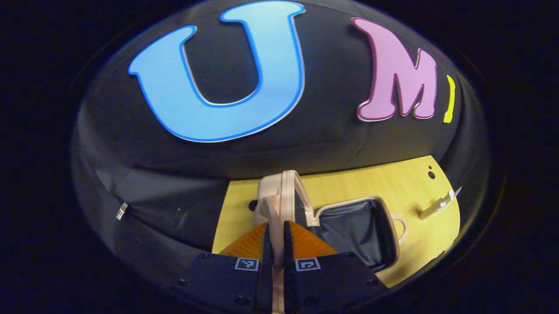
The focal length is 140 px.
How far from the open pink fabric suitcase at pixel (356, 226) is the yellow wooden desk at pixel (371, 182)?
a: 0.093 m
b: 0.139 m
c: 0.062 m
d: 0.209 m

d

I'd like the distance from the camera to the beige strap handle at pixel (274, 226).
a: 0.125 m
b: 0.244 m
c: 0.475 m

a

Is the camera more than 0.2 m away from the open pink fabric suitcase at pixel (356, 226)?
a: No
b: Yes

b

